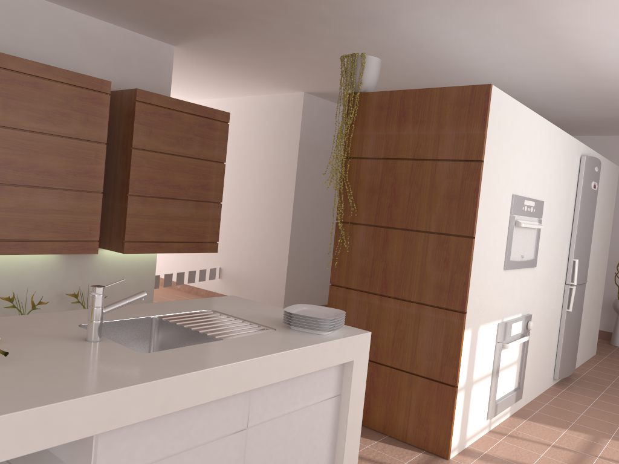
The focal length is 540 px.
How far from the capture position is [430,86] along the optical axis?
4991mm

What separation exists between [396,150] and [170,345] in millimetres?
1740

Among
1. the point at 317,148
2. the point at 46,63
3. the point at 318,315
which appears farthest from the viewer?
the point at 317,148

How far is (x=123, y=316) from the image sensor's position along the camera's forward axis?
2.03 meters

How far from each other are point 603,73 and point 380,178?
7.24 ft

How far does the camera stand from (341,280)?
3.33 m

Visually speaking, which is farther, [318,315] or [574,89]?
[574,89]

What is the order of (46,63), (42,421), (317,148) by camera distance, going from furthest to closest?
(317,148), (46,63), (42,421)

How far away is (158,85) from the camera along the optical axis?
14.4ft

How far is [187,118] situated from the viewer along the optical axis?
4214 mm

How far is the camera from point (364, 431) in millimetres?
3140

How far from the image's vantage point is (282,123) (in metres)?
5.99

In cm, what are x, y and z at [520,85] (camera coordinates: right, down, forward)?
(183, -127, 466)

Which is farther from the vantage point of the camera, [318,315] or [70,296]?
[70,296]

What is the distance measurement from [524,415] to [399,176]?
1.92 metres

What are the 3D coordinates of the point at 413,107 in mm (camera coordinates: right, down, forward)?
(592, -709, 3043)

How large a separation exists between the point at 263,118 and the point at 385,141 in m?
3.27

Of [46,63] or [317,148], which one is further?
[317,148]

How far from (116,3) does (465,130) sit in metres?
2.45

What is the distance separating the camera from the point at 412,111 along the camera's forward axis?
3.05 metres

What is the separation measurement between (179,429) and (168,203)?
2867 millimetres

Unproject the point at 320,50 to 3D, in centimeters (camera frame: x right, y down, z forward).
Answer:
(8, -142, 419)

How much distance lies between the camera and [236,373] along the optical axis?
5.24 feet
